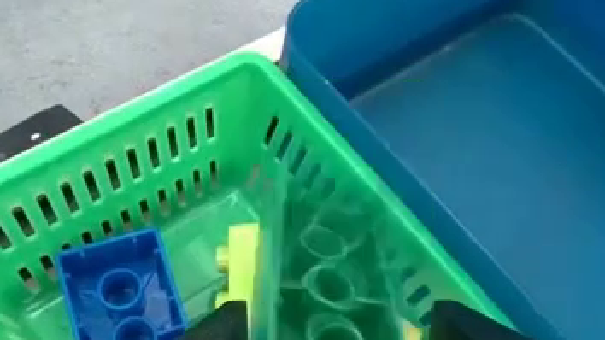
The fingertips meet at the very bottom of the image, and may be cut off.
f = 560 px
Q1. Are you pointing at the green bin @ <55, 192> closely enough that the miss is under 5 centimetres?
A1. No.

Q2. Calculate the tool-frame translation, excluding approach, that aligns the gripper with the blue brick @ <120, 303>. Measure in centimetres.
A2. 6.3 centimetres to the left, then 2.2 centimetres down.

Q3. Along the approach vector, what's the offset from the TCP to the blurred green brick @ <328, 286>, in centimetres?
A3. 3.0 centimetres.

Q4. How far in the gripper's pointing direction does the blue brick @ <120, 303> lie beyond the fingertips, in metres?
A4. 0.051 metres.

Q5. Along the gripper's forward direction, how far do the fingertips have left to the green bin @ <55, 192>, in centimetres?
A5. 5.3 centimetres.

